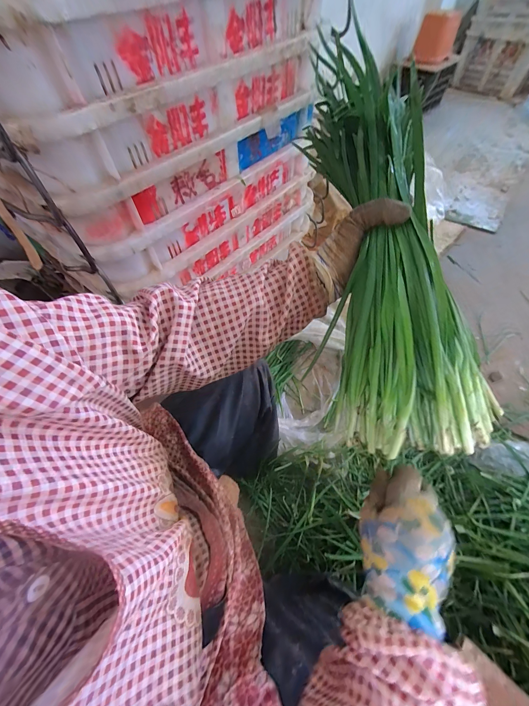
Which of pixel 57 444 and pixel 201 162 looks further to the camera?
pixel 201 162

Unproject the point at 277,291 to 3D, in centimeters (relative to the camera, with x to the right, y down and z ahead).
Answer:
(1.7, -7.0, 31.5)

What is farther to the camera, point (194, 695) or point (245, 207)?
point (245, 207)

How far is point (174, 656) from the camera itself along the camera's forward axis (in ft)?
0.660

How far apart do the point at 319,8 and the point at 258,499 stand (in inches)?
40.54

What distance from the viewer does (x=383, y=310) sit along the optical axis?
10.60 inches

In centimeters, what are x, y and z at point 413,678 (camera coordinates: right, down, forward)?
(10.3, 22.3, 16.3)

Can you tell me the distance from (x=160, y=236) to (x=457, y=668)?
0.611 meters

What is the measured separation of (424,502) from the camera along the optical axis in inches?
8.95

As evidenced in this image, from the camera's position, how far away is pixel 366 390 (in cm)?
27.5

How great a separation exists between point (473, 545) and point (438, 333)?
56.3 centimetres

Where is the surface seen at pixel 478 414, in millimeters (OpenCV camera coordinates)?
(211, 62, 248)

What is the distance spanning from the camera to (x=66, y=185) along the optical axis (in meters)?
0.371

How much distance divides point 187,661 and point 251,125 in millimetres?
742

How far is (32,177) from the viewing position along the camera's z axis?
1.083 ft

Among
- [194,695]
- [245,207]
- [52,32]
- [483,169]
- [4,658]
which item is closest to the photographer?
[4,658]

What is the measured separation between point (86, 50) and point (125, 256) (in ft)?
0.739

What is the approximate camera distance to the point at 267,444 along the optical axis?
654mm

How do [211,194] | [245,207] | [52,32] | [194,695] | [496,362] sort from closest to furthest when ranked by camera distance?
1. [194,695]
2. [52,32]
3. [211,194]
4. [245,207]
5. [496,362]

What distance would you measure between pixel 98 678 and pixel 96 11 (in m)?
0.588

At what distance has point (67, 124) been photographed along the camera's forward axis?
1.074 feet

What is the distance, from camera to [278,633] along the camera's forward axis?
296 millimetres
